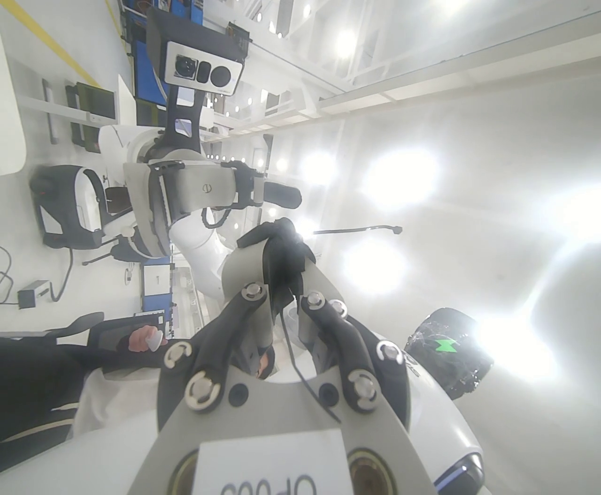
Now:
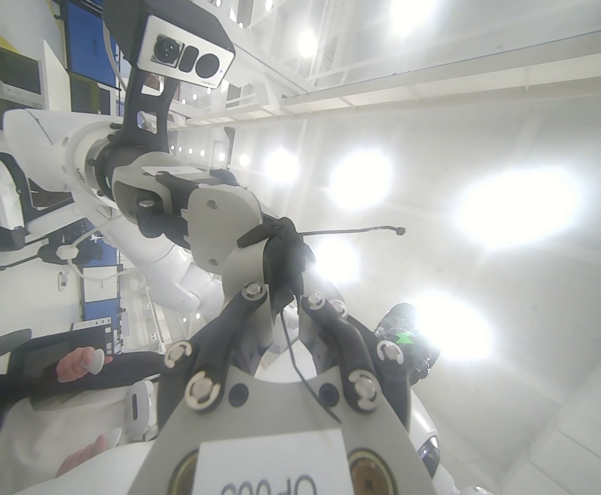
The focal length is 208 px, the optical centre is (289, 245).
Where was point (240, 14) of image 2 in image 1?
[279, 25]
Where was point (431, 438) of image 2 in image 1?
[471, 454]
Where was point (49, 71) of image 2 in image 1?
[121, 98]
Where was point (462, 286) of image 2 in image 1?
[532, 298]
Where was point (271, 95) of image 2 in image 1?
[308, 99]
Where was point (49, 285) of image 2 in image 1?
[118, 279]
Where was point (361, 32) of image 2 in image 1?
[404, 22]
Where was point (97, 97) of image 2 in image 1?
[156, 117]
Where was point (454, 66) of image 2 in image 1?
[519, 43]
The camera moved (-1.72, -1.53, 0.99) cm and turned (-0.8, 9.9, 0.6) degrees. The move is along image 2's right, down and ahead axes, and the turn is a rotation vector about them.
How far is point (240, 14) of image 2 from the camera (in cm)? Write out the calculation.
Same point in image 1: (279, 25)
Lens distortion: small
Without the rotation = (279, 25) rotated by (0.8, -9.9, -0.6) degrees = (239, 13)
Shift in x = 239 - 240 = -1 px, too small to triangulate
Estimated depth ≈ 465.9 cm
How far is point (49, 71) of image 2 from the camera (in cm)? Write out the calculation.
Same point in image 1: (121, 98)
Lens distortion: small
Without the rotation = (121, 98) rotated by (0.8, -9.9, -0.6) degrees = (47, 68)
Shift in y = 68 - 71 = -3 px, too small to triangulate
Estimated depth ≈ 118.9 cm
